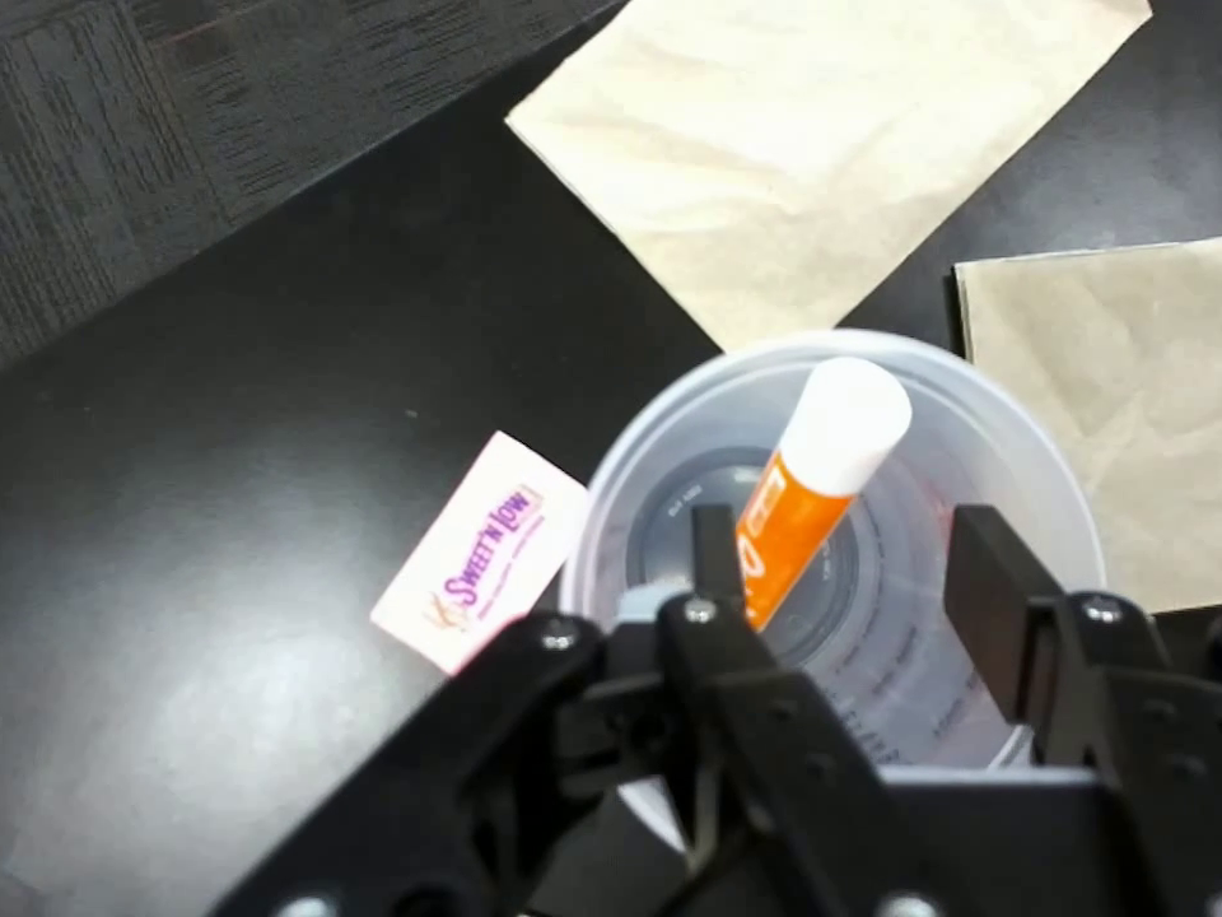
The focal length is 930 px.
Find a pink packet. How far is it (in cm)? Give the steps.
Location: (486, 548)
Endpoints: (421, 655), (551, 465)
Size in the image = √((551 - 421)² + (655 - 465)²) = 230 px
Physical size ≈ 6.2 cm
Depth = focal length · physical size / size in the image = 930 · 6.2 / 230 = 25.1 cm
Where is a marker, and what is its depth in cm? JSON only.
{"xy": [793, 521], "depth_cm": 17.7}
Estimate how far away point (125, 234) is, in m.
1.146
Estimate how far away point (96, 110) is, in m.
1.150
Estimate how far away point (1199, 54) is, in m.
0.280
